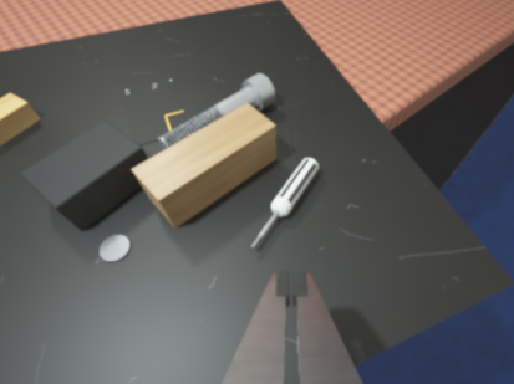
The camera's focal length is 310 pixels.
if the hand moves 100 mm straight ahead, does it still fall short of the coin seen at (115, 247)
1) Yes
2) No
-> 2
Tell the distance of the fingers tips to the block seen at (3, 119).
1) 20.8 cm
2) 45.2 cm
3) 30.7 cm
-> 3
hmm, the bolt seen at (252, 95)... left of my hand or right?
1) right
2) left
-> 2
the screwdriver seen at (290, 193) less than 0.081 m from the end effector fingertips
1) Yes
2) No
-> 2
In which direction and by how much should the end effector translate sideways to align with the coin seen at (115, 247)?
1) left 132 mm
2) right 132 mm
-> 1
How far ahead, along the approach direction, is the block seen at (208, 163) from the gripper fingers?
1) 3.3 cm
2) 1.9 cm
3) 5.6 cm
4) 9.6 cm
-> 4
